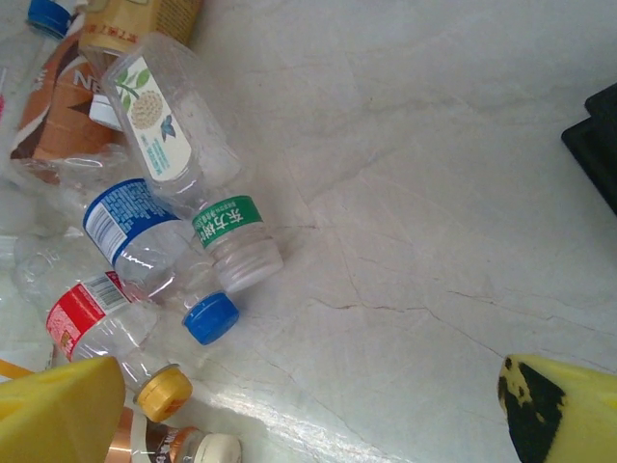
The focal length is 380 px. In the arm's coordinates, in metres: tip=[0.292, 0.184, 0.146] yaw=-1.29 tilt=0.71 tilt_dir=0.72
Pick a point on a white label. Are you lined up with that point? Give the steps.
White label: pixel (164, 144)
Spot straight below the gripper: (390, 330)
Gap right in the image: about -0.115 m
Gap up in the image: about 0.108 m
Image right, in the arm's axes = (cos(yaw), sin(yaw)) = (cos(-1.29), sin(-1.29)) = (0.277, -0.961)
Image up, in the arm's axes = (-sin(yaw), cos(yaw)) = (0.961, 0.277)
Move = gap right * image right + gap up * image up = -0.115 * (0.277, -0.961) + 0.108 * (0.961, 0.277) = (0.072, 0.140) m
Target = tip + move = (0.292, 0.184) + (0.072, 0.140) = (0.364, 0.324) m
Distance to move = sqrt(0.072^2 + 0.140^2) = 0.157 m
Lined up (within 0.02 m)? 0.157 >= 0.02, so no
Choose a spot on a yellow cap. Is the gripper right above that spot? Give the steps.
Yellow cap: pixel (166, 393)
Spot straight below the gripper: (390, 330)
Gap right in the image: about -0.129 m
Gap up in the image: about -0.036 m
Image right, in the arm's axes = (cos(yaw), sin(yaw)) = (cos(-1.29), sin(-1.29)) = (0.277, -0.961)
Image up, in the arm's axes = (-sin(yaw), cos(yaw)) = (0.961, 0.277)
Move = gap right * image right + gap up * image up = -0.129 * (0.277, -0.961) + (-0.036) * (0.961, 0.277) = (-0.070, 0.114) m
Target = tip + move = (0.292, 0.184) + (-0.070, 0.114) = (0.222, 0.298) m
Distance to move = sqrt((-0.070)^2 + 0.114^2) = 0.134 m
Lined up (within 0.02 m)? 0.134 >= 0.02, so no
